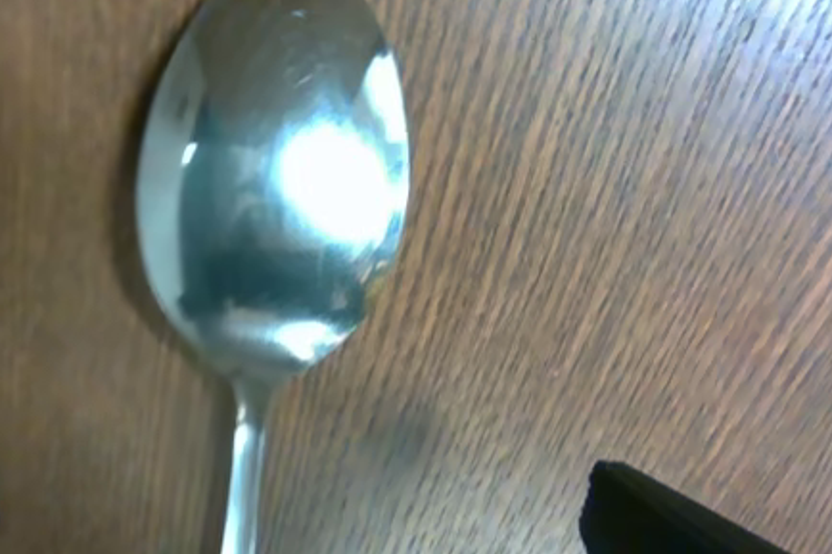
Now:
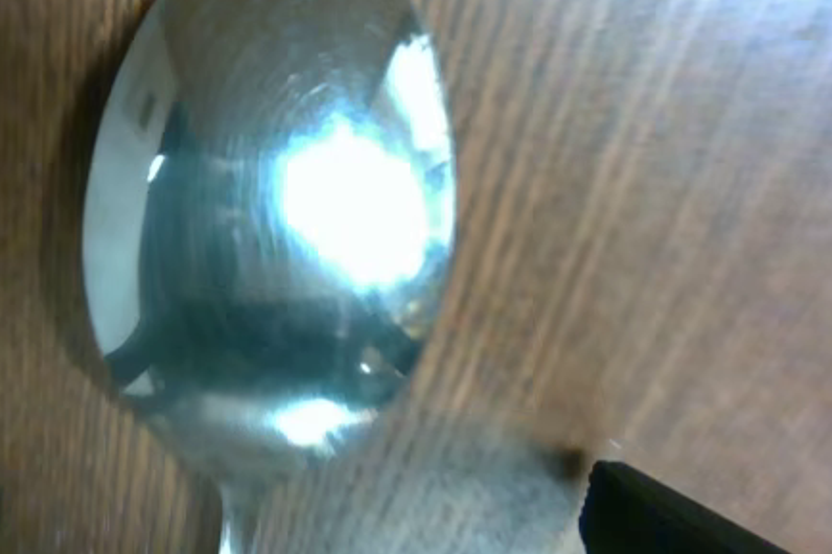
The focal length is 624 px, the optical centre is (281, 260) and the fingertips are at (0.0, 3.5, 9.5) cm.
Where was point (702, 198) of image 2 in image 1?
[608, 167]
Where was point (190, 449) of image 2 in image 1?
[212, 357]
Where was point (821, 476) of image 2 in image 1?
[732, 405]
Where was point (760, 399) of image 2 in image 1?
[672, 334]
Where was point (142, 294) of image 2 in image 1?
[179, 243]
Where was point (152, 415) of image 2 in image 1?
[183, 335]
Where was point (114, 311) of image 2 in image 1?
[158, 255]
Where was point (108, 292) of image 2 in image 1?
[154, 241]
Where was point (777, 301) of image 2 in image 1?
[678, 251]
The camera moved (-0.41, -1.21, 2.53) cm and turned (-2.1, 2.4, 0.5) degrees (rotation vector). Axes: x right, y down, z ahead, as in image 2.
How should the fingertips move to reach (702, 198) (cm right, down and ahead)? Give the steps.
In image 1: (608, 167)
Lens distortion: small
Without the rotation = (608, 167) rotated by (2.1, -2.4, -0.5) degrees = (576, 143)
Parallax in x = 576 − 702 = -126 px
Pixels from centre = 576 − 281 = 295 px
Depth = (focal length × move right − pixels from centre × move ahead) / parallax = (624 × (-0.41) − 295 × 2.53) / (-126) = (-255.84 − 746.35) / (-126) = -1002.19 / (-126) = 8.0 cm
Right of the camera = (x − centre x) × depth / focal length = (702 − 281) × 8.0 / 624 = 5.4 cm
Down from the camera = (y − centre y) × depth / focal length = (198 − 260) × 8.0 / 624 = -0.8 cm
From the fingertips = (right, down, depth) − fingertips = (5.4, -0.8, 8.0) − (0.0, 3.5, 9.5) = (5.4, -4.3, -1.5) cm
Would closing now pinch that exact spot? no
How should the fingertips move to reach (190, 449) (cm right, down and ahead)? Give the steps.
In image 1: (212, 357)
Lens distortion: small
Without the rotation = (212, 357) rotated by (2.1, -2.4, -0.5) degrees = (187, 335)
Parallax in y = 335 − 449 = -114 px
Pixels from centre = 335 − 260 = 75 px
Depth = (focal length × move down − pixels from centre × move ahead) / parallax = (624 × (-1.21) − 75 × 2.53) / (-114) = (-755.04 − 189.75) / (-114) = -944.79 / (-114) = 8.3 cm
Right of the camera = (x − centre x) × depth / focal length = (190 − 281) × 8.3 / 624 = -1.2 cm
Down from the camera = (y − centre y) × depth / focal length = (449 − 260) × 8.3 / 624 = 2.5 cm
From the fingertips = (right, down, depth) − fingertips = (-1.2, 2.5, 8.3) − (0.0, 3.5, 9.5) = (-1.2, -1.0, -1.2) cm
Would closing now pinch that exact spot? maybe
